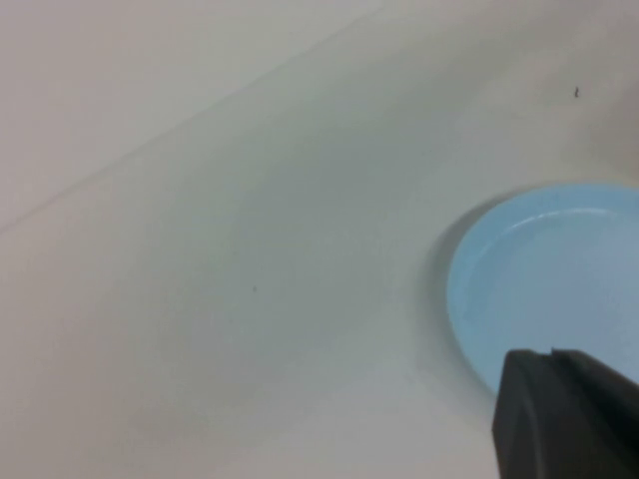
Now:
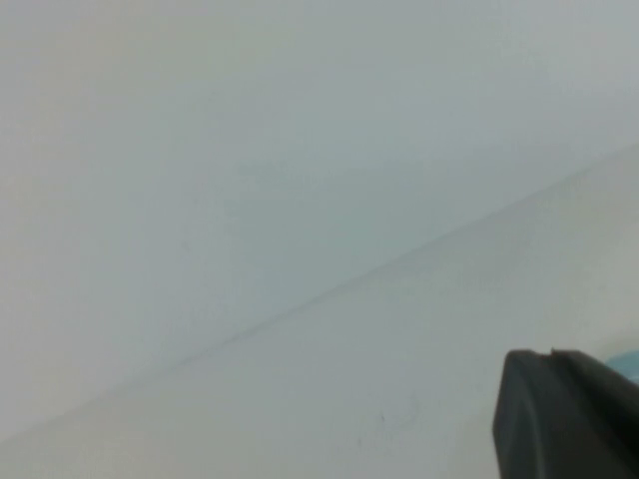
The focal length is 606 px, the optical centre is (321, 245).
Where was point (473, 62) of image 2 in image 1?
out of view
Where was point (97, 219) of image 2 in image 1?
out of view
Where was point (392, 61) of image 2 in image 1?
out of view
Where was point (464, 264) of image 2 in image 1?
[344, 118]
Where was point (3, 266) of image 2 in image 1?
out of view
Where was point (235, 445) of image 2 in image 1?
[95, 367]
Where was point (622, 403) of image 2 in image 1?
on the gripper
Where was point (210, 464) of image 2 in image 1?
[67, 394]
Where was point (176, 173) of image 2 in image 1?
out of view
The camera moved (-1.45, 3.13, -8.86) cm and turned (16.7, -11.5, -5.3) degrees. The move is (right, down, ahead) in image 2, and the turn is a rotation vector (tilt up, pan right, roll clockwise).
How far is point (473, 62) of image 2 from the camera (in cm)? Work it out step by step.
Match in image 1: out of view, so can't triangulate
Depth by eye ≈ 56.4 cm
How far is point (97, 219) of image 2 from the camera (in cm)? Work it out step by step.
Match in image 1: out of view, so can't triangulate
Depth by eye ≈ 50.5 cm
